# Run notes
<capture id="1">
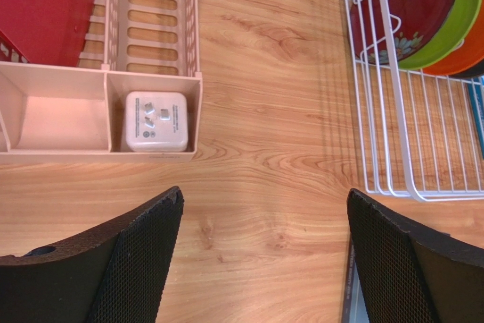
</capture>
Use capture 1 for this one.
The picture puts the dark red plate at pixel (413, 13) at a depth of 16 in.
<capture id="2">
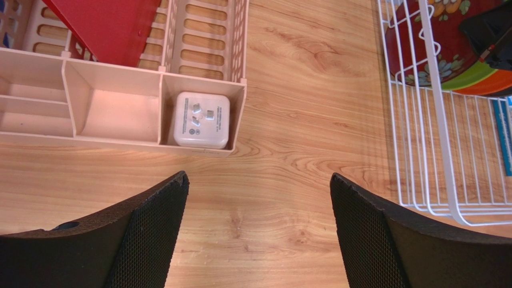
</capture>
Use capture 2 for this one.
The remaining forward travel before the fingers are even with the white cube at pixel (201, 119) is 5 in.
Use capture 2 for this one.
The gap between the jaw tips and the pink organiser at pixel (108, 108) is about 9 in.
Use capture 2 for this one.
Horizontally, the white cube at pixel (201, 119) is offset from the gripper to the left.
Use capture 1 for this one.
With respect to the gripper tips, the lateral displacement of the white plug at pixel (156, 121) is 4 in to the left.
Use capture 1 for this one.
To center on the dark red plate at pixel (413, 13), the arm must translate right.
